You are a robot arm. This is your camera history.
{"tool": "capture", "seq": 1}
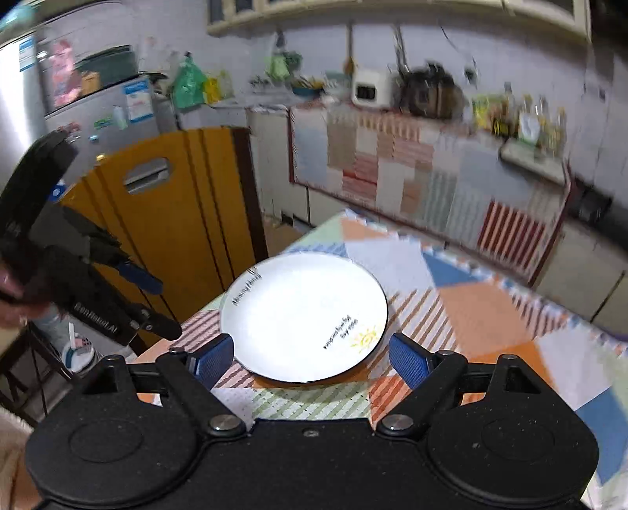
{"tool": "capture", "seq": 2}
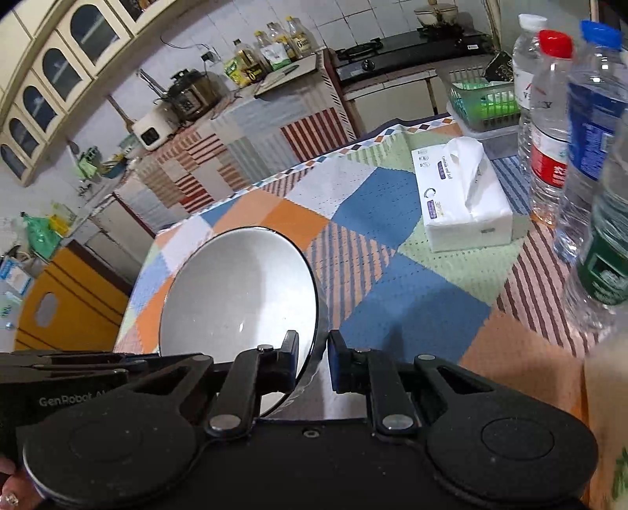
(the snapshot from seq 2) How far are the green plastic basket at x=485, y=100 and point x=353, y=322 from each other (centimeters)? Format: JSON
{"result_cm": 30.9}
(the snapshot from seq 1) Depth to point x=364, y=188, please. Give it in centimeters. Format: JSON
{"result_cm": 135.9}
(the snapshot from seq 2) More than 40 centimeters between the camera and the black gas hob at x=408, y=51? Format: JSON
{"result": true}
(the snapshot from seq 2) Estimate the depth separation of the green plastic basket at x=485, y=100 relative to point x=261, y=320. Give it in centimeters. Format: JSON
{"result_cm": 8.5}
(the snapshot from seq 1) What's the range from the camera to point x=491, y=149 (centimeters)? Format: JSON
{"result_cm": 86.8}
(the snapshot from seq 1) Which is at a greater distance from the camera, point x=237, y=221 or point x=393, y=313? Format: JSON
{"result": "point x=237, y=221"}
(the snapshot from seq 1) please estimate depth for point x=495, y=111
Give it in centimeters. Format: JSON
{"result_cm": 99.2}
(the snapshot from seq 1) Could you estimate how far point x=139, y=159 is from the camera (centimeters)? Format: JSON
{"result_cm": 43.6}
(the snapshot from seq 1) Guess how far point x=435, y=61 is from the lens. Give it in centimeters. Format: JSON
{"result_cm": 109.0}
